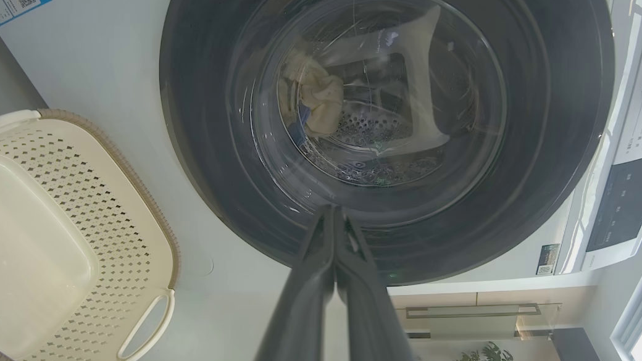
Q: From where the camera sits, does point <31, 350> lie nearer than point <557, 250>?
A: Yes
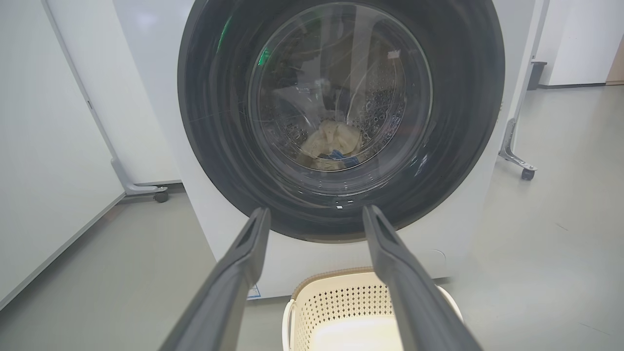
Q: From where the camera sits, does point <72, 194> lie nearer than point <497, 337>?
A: No
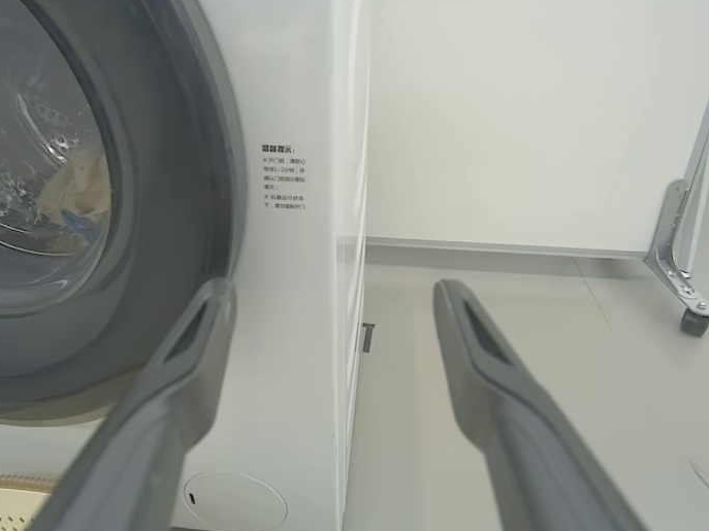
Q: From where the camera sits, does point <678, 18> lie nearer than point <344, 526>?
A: No
